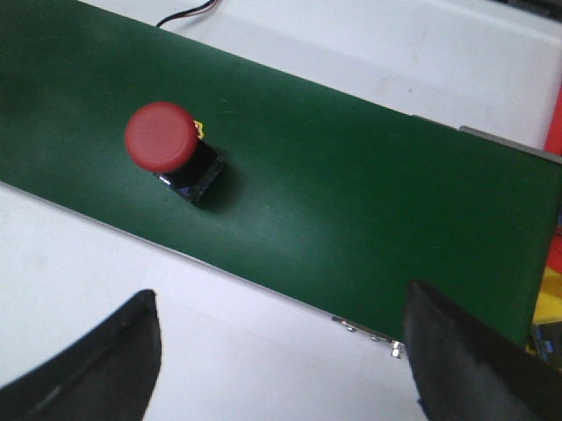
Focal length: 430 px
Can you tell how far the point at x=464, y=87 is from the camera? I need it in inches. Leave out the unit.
15.0

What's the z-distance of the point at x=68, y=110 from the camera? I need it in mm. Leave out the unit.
311

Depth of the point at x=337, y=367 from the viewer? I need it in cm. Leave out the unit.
33.2

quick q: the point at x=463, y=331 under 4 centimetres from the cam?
Nope

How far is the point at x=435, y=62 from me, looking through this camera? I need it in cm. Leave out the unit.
38.9

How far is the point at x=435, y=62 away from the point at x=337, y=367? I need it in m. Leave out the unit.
0.273

